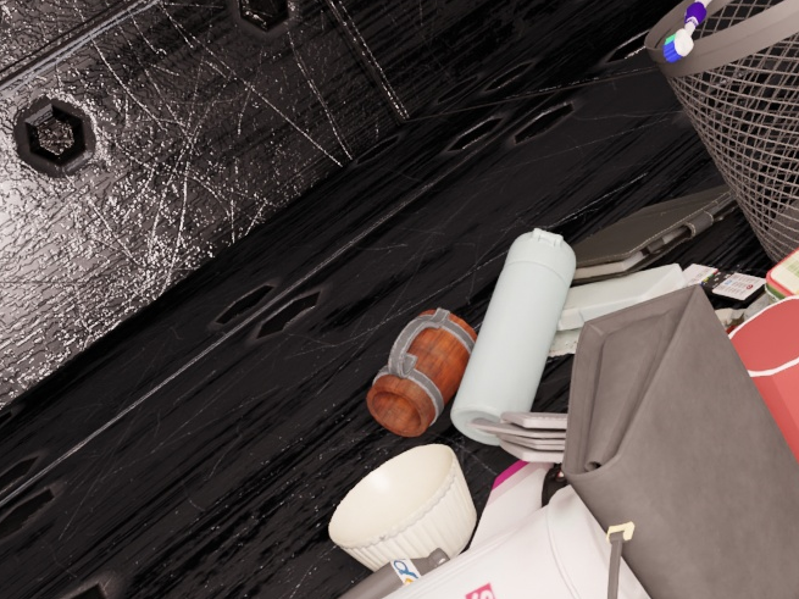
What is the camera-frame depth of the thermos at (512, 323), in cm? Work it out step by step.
Edges: (553, 233), (478, 442)
Actual size across the view ≈ 20.0 cm
Size in the image = √((553 − 478)² + (442 − 233)²) = 222 px
Focal length ≈ 1120 px
Depth = focal length × actual size ÷ size in the image = 1120 × 20.0 ÷ 222 = 100.9 cm
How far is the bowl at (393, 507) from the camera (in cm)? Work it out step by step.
Edges: (329, 520), (477, 519)
Actual size across the view ≈ 11.6 cm
Size in the image = √((477 − 329)² + (520 − 519)²) = 148 px
Depth = focal length × actual size ÷ size in the image = 1120 × 11.6 ÷ 148 = 87.8 cm
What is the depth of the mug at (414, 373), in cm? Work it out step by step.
Edges: (454, 314), (389, 431)
Actual size across the view ≈ 13.2 cm
Size in the image = √((454 − 389)² + (431 − 314)²) = 134 px
Depth = focal length × actual size ÷ size in the image = 1120 × 13.2 ÷ 134 = 110.3 cm
